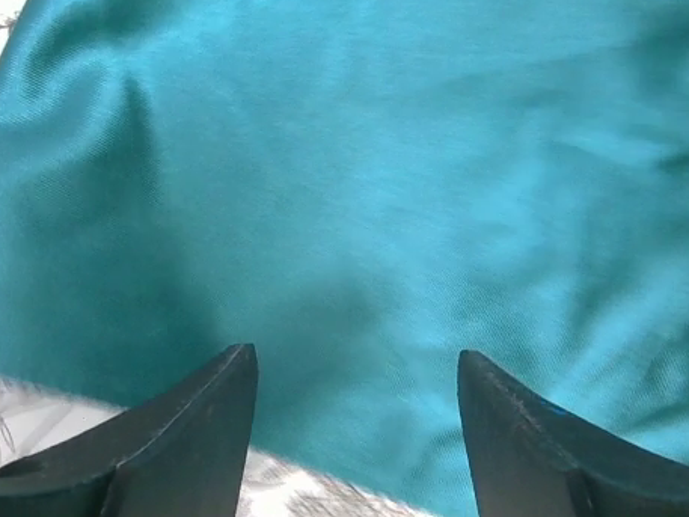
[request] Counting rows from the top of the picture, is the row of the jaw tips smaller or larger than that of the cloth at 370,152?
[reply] larger
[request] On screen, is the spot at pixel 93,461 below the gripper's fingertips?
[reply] yes
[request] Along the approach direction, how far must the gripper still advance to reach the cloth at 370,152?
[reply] 52 millimeters
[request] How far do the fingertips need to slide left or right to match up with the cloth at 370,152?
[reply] right by 4 millimeters
